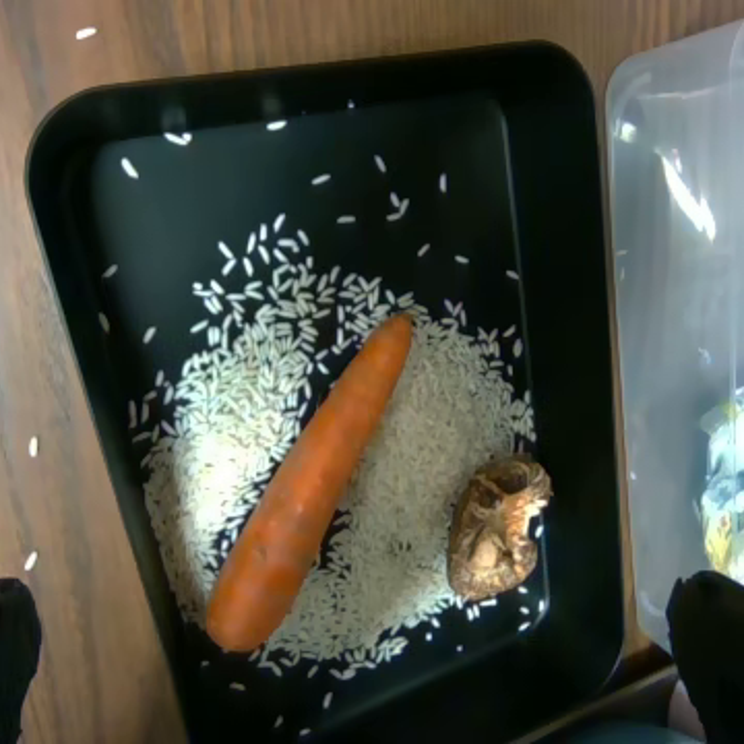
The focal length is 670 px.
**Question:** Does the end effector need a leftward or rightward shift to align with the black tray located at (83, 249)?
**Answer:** Left.

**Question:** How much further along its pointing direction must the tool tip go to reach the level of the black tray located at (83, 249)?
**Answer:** 137 mm.

